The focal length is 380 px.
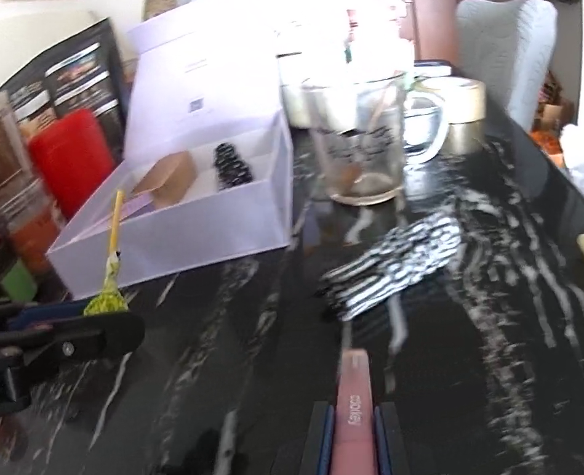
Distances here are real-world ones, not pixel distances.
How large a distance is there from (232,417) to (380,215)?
0.197m

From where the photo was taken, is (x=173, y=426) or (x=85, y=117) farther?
(x=85, y=117)

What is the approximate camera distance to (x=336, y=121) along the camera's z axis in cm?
28.0

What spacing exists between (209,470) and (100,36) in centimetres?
58.4

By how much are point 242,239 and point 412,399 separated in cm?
18.1

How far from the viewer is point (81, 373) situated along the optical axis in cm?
24.0

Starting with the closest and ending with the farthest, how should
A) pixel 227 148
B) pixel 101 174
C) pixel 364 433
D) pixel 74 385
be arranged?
1. pixel 364 433
2. pixel 74 385
3. pixel 227 148
4. pixel 101 174

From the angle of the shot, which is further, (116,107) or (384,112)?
(116,107)

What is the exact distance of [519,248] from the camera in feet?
0.767

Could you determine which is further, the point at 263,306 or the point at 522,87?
the point at 522,87

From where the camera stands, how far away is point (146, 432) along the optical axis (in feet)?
0.605

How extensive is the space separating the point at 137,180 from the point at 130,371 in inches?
13.16

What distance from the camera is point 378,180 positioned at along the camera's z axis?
0.306 metres

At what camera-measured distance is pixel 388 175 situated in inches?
12.01

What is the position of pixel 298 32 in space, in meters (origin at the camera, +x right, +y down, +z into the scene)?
(-0.003, -0.284, 0.469)

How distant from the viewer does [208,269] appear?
30.2cm

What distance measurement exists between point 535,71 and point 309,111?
464 mm

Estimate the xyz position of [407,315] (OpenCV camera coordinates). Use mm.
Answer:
(67, 45, 209)

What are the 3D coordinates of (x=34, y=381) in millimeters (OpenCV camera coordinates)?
(-90, 41, 100)

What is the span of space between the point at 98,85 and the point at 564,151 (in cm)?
190.6

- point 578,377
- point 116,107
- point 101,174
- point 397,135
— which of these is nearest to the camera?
point 578,377

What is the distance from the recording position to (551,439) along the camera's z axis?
122 millimetres

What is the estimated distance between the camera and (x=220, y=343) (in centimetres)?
22.9
